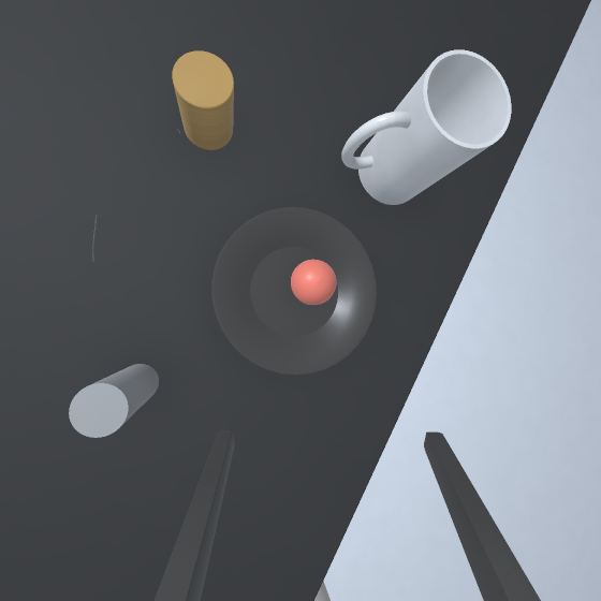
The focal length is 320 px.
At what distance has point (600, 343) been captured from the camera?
3.997 ft

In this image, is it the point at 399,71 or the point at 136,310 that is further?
the point at 399,71

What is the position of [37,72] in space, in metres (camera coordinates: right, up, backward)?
(-0.218, 0.188, -0.267)

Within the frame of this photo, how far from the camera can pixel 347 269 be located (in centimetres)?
30.4

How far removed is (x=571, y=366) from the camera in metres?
1.183

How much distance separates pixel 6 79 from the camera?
26.2 cm

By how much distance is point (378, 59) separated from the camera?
1.103 ft

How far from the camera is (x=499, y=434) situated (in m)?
1.101

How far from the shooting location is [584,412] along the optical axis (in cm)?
118.3

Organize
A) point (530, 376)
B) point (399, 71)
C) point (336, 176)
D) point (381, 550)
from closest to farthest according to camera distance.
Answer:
point (336, 176), point (399, 71), point (381, 550), point (530, 376)

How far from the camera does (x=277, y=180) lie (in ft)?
1.001

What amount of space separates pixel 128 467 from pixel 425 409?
979mm

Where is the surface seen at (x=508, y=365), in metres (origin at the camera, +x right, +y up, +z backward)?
(0.723, -0.226, -1.124)

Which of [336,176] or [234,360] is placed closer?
[234,360]

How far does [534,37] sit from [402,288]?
0.352 meters

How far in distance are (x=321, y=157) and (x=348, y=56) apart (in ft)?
0.370

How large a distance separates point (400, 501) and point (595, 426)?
31.87 inches
